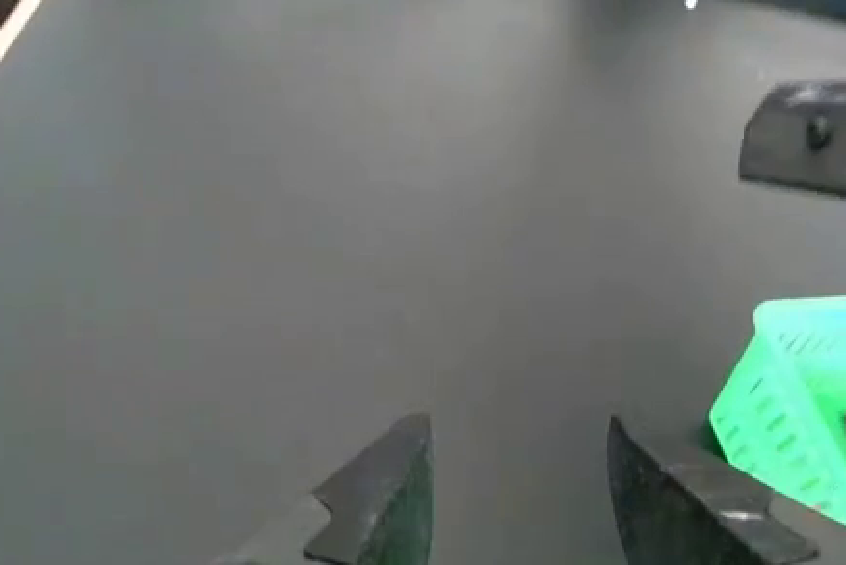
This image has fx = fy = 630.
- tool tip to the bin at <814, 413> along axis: 3 inches
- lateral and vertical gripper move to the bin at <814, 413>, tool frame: 4 inches right / 1 inch down
